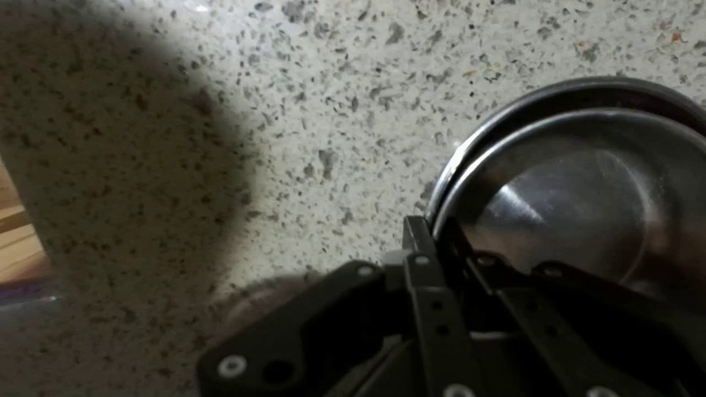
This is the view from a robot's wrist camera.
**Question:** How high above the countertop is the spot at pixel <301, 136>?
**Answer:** 0.0 centimeters

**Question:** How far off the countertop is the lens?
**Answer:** 18.8 centimeters

